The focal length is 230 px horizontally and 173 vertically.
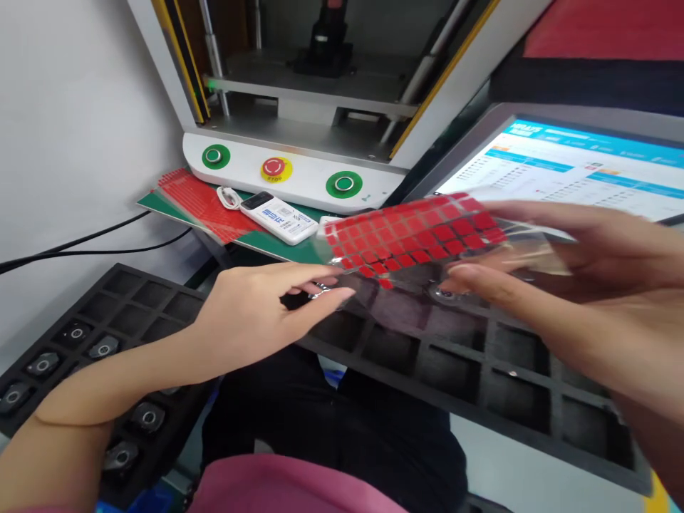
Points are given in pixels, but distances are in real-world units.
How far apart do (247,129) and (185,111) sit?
109 mm

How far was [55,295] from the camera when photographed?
1.108ft

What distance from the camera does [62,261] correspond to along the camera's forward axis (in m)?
0.36

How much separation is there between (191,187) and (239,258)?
0.39m

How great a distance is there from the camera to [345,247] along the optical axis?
159 mm

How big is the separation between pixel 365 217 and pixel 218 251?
25.92 inches

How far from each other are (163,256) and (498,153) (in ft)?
2.50

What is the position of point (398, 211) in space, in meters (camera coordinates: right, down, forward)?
(0.031, -0.035, 0.151)

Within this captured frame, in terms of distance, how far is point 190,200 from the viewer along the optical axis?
0.38 m

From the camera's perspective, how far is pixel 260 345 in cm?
12.3

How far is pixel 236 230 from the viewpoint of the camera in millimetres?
376

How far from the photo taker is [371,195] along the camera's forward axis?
41.4 cm

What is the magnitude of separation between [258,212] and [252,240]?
0.07 meters

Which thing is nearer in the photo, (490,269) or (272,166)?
(490,269)

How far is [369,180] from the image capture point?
1.333 ft

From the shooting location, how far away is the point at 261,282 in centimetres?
12.2

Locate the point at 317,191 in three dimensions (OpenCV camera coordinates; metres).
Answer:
(-0.042, -0.150, 0.405)

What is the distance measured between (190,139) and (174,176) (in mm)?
106

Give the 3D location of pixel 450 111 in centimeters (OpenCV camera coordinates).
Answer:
(11.4, -21.8, 31.2)

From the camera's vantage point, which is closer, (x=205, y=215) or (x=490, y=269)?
(x=490, y=269)
